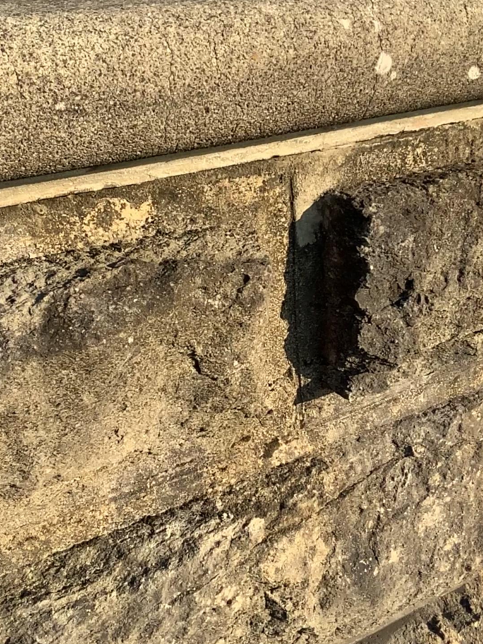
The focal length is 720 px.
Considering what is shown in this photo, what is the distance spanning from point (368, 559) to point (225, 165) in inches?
27.4

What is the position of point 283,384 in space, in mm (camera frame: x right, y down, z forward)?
(63, 94, 1079)

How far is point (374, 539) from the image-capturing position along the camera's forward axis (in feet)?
3.93

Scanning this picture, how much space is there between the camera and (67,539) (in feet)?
3.24

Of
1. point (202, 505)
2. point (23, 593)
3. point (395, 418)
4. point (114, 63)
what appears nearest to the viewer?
point (114, 63)

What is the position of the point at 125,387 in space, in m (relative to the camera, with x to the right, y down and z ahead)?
(-0.13, 0.08, 0.82)

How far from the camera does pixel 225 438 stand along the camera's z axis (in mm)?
1057

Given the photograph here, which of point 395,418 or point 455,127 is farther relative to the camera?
point 395,418

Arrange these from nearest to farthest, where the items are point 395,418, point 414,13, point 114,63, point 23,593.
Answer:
point 114,63
point 414,13
point 23,593
point 395,418

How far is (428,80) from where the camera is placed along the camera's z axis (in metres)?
0.86

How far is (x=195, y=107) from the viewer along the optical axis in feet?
2.39

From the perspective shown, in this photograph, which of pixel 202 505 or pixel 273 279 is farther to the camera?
pixel 202 505

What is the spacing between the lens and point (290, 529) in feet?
3.57

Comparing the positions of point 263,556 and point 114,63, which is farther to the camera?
point 263,556

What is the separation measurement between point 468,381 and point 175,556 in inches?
24.2

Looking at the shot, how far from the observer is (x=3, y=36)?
0.63 meters

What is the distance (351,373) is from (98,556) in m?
0.44

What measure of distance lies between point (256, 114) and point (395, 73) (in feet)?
0.59

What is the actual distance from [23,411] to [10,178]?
0.24m

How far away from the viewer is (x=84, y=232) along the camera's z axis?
2.79ft

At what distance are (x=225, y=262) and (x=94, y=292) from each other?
0.17 m

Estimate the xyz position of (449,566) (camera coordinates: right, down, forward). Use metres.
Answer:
(0.38, 0.45, 1.32)

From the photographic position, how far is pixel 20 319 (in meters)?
0.71
